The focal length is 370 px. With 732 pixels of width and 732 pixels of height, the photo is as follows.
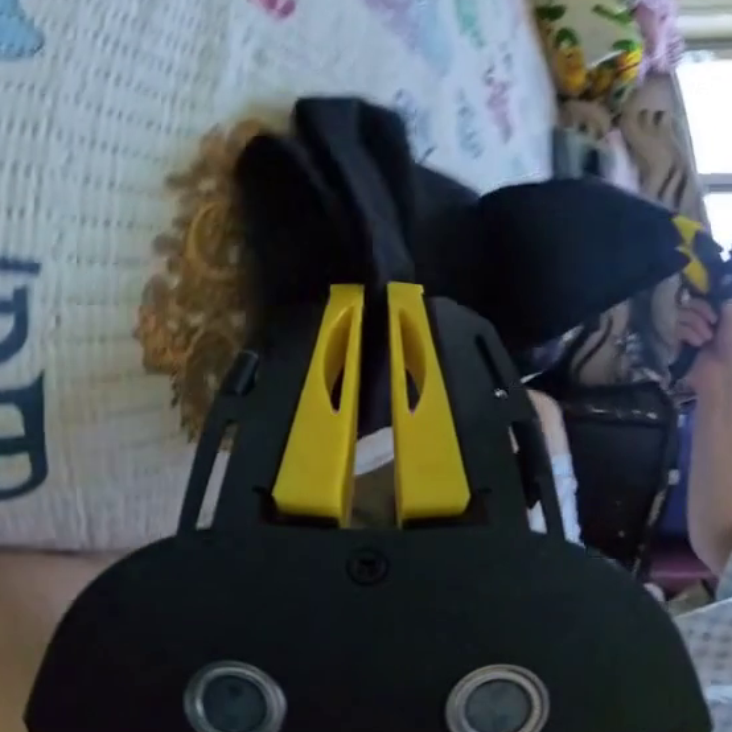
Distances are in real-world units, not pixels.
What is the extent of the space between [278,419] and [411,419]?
0.095 feet

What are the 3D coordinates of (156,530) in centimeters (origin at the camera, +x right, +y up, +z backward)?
(-8.0, -6.8, -12.8)

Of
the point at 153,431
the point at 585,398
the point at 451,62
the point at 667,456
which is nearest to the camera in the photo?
the point at 153,431

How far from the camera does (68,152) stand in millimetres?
79

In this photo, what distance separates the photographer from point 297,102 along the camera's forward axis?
136 millimetres

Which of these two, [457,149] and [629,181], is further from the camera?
[629,181]

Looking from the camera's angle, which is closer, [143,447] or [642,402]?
[143,447]

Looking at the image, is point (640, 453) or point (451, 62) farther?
point (640, 453)

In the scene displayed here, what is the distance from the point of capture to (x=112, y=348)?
0.352ft

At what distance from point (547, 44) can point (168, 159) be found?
124.3cm

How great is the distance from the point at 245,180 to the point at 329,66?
3.65 inches

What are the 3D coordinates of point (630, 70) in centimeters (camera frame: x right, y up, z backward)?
(85.6, 87.4, -72.1)

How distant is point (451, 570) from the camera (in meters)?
0.053

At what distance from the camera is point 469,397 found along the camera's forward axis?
85mm

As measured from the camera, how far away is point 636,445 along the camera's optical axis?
74.3 cm

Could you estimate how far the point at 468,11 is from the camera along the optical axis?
289mm

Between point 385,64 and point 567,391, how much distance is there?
3.395ft

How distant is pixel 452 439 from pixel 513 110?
1.826ft

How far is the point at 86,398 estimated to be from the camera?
10.2 cm

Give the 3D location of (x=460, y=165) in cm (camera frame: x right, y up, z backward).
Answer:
(8.7, 17.9, -29.6)

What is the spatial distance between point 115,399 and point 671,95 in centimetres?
172.6

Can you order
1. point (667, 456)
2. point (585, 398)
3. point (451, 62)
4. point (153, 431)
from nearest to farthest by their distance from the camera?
1. point (153, 431)
2. point (451, 62)
3. point (667, 456)
4. point (585, 398)

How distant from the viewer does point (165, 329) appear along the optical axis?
4.81 inches
